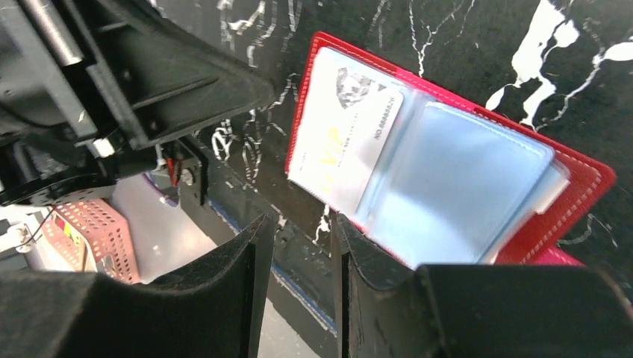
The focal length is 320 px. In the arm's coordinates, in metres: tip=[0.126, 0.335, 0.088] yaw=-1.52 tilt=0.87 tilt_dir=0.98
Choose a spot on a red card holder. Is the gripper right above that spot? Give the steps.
Red card holder: at (592, 175)
Where the gripper would land: (373, 183)
Offset right in the image ~ 0.095 m
Offset up in the image ~ 0.027 m
Image right, in the arm's axes = (cos(yaw), sin(yaw)) = (cos(-1.52), sin(-1.52)) = (0.051, -0.999)
Image up, in the arm's axes = (-sin(yaw), cos(yaw)) = (0.999, 0.051)
Move = offset right * image right + offset up * image up = 0.095 * (0.051, -0.999) + 0.027 * (0.999, 0.051) = (0.032, -0.094) m
Goal = tip + move = (0.126, 0.335) + (0.032, -0.094) = (0.158, 0.241) m
Length of the move = sqrt(0.032**2 + (-0.094)**2) = 0.099 m
Lined up (within 0.02 m)? 0.099 >= 0.02, so no
